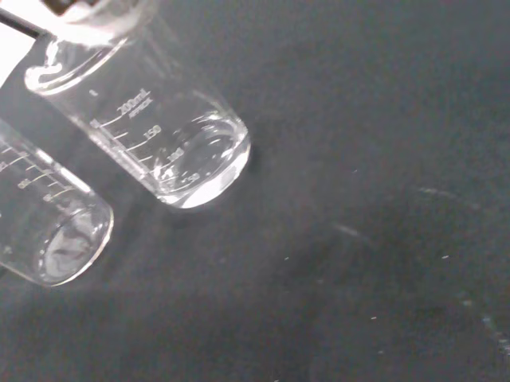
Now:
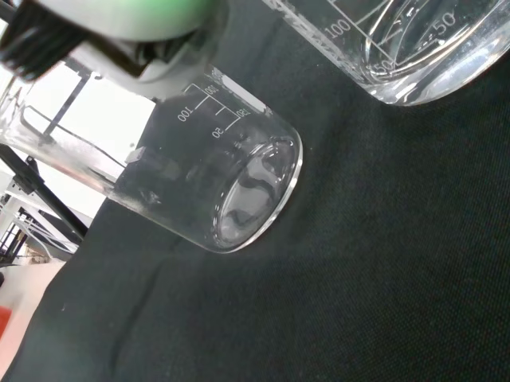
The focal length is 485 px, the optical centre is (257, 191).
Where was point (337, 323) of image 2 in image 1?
[129, 329]
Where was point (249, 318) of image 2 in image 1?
[70, 330]
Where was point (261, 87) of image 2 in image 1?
[80, 154]
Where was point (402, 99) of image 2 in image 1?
[177, 201]
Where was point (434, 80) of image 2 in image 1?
[193, 196]
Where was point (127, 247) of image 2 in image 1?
out of view
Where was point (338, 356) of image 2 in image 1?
[128, 347]
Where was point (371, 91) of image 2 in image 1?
[158, 196]
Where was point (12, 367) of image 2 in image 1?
out of view
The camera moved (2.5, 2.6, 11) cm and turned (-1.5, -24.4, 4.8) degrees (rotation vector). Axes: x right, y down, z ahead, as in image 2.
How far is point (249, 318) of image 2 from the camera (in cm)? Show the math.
Match in image 1: (70, 330)
Lens distortion: small
Without the rotation = (70, 330) rotated by (1.5, 24.4, -4.8) degrees = (296, 314)
Shift in x = 296 - 249 = 47 px
Pixels from centre = 296 - 257 = 39 px
Depth = (focal length * move right - pixels from centre * move ahead) / shift = (485 * 2.5 - 39 * 11) / 47 = (1212.5 - 429) / 47 = 783.5 / 47 = 16.7 cm
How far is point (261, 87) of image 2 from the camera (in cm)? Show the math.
Match in image 1: (80, 154)
Lens distortion: small
Without the rotation = (80, 154) rotated by (1.5, 24.4, -4.8) degrees = (291, 149)
Shift in y = 149 - 87 = 62 px
Pixels from centre = 149 - 191 = -42 px
Depth = (focal length * move down - pixels from centre * move ahead) / shift = (485 * 2.6 - (-42) * 11) / 62 = (1261 - (-462)) / 62 = 1723 / 62 = 27.8 cm
